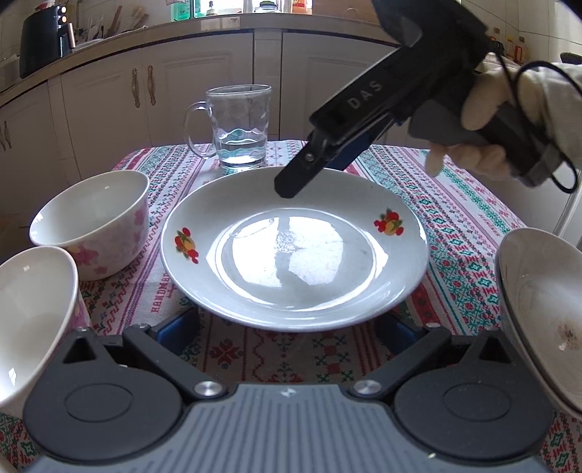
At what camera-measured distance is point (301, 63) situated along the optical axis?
2.359 feet

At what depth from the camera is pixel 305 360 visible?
137 mm

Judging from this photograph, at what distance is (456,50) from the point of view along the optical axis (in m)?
0.098

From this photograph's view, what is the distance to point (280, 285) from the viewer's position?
0.584 ft

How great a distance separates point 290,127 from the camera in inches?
33.86

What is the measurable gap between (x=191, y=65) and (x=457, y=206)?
84.3 centimetres

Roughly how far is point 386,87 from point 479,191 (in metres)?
0.296

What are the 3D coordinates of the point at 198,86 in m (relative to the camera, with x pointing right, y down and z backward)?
(-0.290, -0.518, -0.737)

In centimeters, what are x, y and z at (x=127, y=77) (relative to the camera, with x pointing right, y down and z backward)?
(-54.6, -57.2, -67.1)

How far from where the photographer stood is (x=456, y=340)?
8.0 cm

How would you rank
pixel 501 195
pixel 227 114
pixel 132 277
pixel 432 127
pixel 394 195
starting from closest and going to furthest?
1. pixel 432 127
2. pixel 132 277
3. pixel 394 195
4. pixel 227 114
5. pixel 501 195

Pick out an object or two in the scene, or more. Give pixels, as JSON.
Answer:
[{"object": "glass mug", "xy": [238, 126]}]

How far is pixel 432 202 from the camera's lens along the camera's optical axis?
27.8 centimetres

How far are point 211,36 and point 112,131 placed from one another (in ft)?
1.626

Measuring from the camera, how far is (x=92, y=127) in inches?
29.86

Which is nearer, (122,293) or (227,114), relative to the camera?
(122,293)

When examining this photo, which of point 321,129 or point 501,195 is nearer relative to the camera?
point 321,129

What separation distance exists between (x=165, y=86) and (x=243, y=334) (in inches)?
35.29
